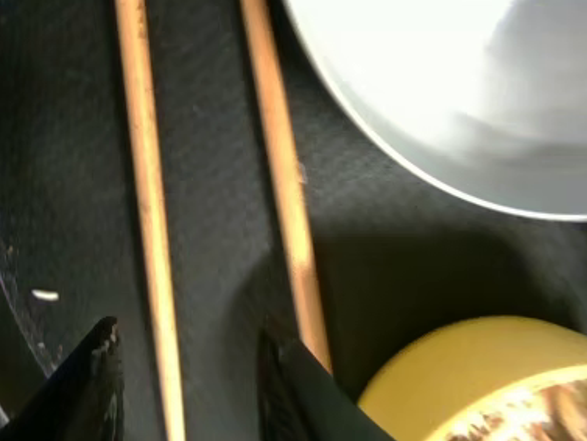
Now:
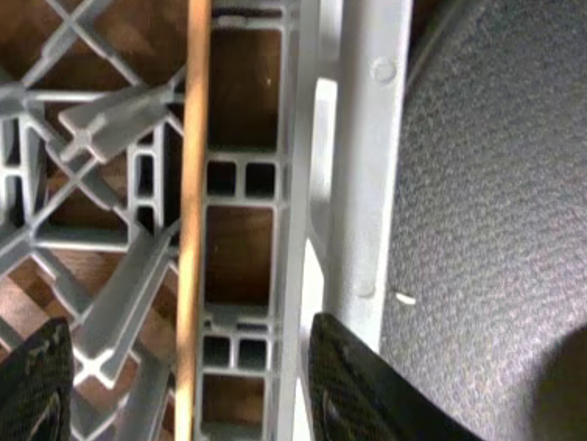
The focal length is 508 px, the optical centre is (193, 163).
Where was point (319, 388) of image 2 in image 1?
on the gripper
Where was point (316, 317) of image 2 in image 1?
on the gripper
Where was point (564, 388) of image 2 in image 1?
[246, 348]
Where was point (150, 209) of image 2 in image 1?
out of view
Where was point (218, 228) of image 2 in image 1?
out of view
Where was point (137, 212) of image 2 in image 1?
out of view
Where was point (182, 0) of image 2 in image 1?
out of view
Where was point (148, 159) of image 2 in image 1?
out of view
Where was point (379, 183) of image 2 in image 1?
moved
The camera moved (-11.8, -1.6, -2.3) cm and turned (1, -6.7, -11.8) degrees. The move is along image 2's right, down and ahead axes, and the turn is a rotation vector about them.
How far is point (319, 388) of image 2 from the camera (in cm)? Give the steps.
In image 1: it moves with the camera, so can't triangulate
Depth by eye ≈ 8.6 cm
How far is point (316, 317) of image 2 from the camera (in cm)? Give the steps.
In image 1: it moves with the camera, so can't triangulate
Depth by eye ≈ 9.1 cm
